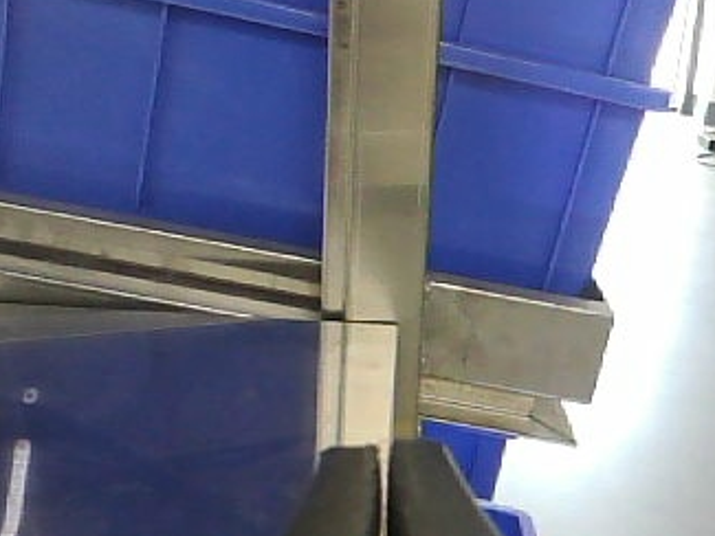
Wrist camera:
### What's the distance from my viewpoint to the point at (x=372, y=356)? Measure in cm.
63.2 centimeters

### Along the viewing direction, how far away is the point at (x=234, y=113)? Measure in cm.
73.9 centimeters

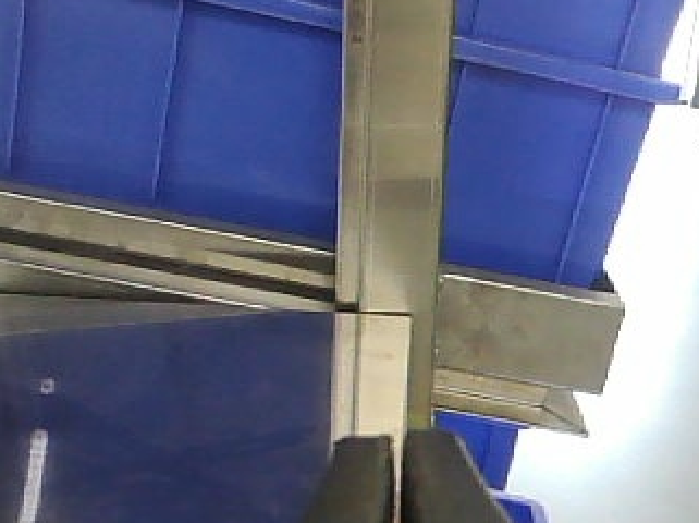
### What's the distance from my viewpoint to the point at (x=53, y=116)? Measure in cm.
75.3 centimeters

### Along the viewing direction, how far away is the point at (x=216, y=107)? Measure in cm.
74.2 centimeters

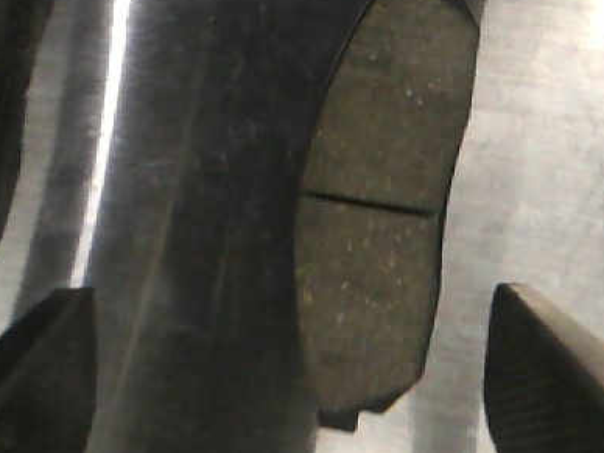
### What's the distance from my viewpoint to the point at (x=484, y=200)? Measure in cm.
20.3 centimeters

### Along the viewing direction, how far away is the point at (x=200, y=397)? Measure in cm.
21.5 centimeters

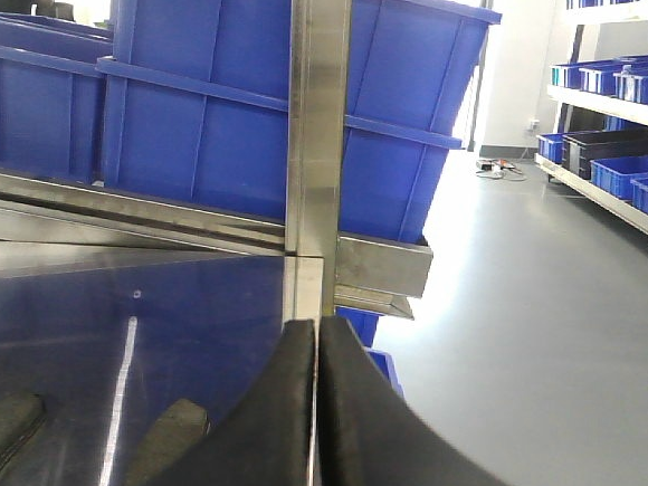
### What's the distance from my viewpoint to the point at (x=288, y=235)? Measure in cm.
68.3 centimeters

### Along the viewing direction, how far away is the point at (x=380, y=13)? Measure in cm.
66.6 centimeters

